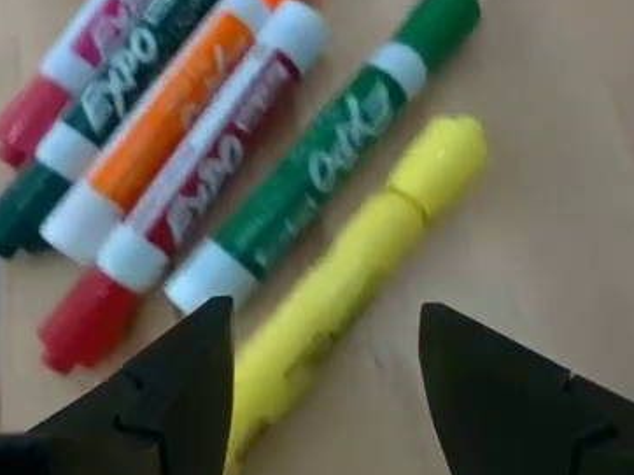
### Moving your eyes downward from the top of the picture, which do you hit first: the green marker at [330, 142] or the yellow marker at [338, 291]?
the green marker

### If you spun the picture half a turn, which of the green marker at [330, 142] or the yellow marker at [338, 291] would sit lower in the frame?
the green marker

